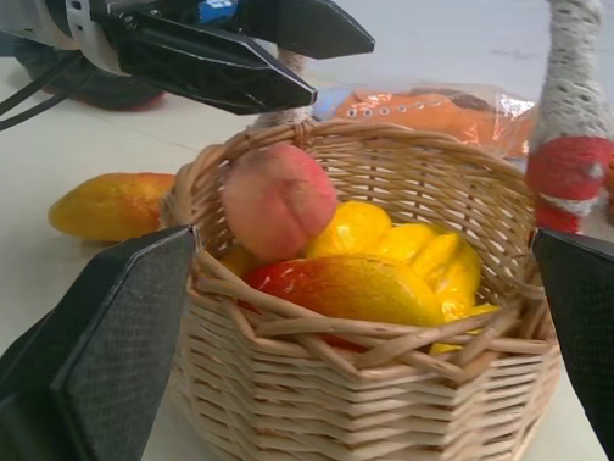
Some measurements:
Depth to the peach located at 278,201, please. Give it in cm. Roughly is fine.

Approx. 26 cm.

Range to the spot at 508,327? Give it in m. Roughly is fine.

Approx. 0.15 m.

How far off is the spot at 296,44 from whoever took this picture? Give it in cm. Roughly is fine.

Approx. 25 cm.

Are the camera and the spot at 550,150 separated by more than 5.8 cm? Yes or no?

Yes.

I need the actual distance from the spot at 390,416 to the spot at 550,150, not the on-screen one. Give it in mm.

Approx. 97 mm.

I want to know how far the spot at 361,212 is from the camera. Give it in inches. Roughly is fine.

Approx. 12 in.

